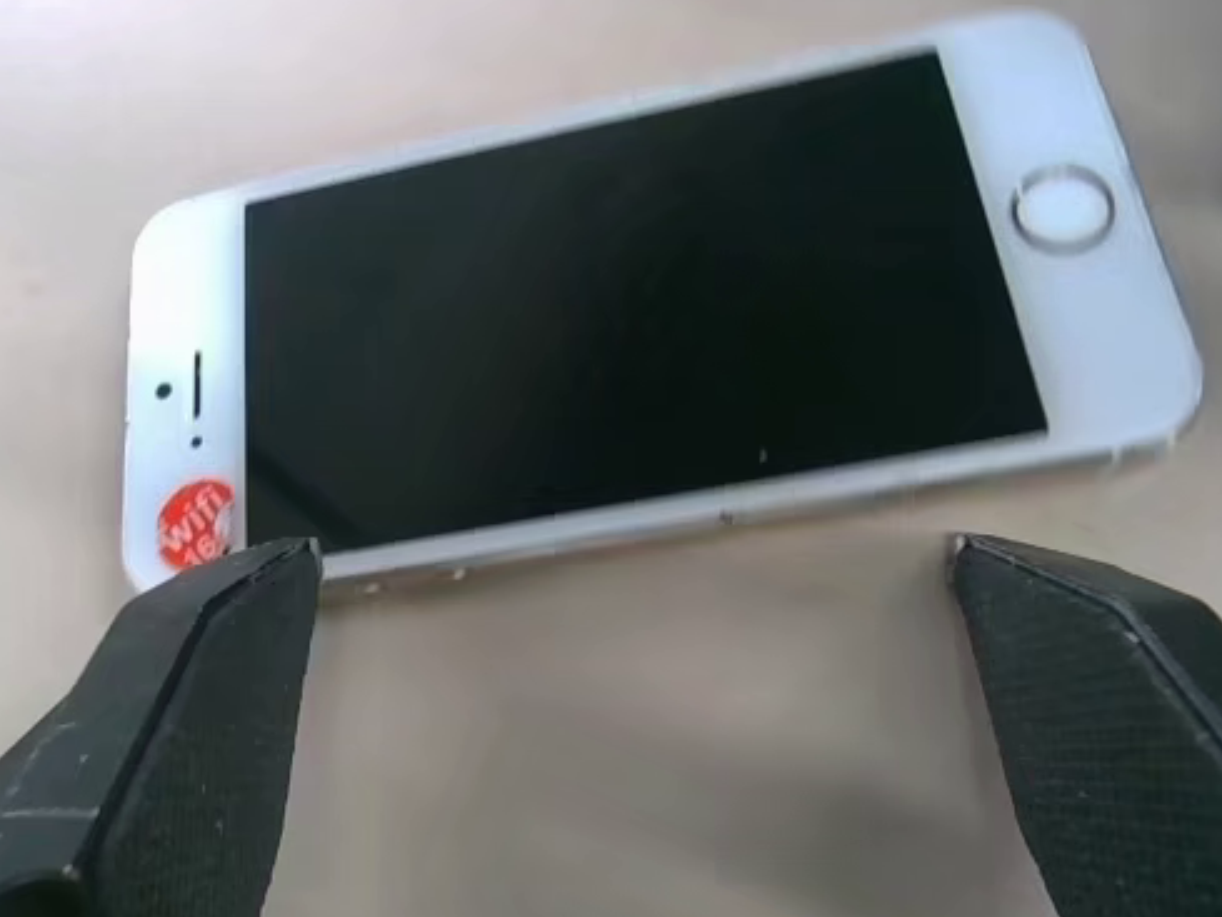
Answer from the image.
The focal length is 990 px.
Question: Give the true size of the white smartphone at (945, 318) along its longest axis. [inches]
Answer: Approx. 4.7 inches

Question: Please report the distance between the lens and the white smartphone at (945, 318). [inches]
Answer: Approx. 4.1 inches

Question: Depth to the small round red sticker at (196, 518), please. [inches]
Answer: Approx. 4.6 inches

